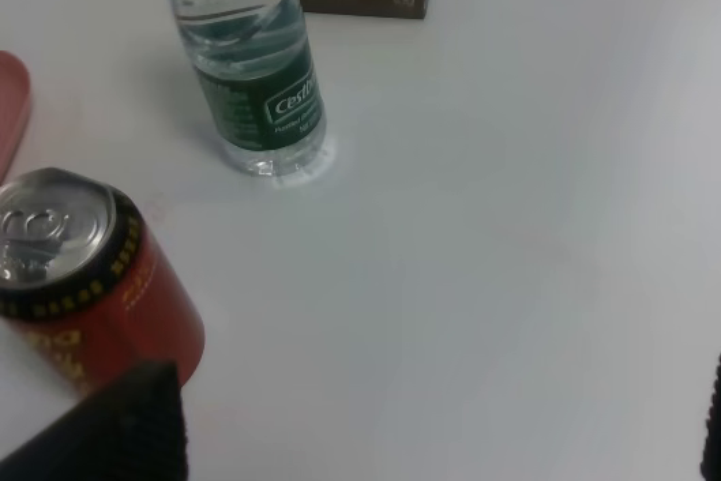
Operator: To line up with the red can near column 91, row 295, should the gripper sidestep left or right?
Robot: Left.
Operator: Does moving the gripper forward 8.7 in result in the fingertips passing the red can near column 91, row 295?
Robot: Yes.
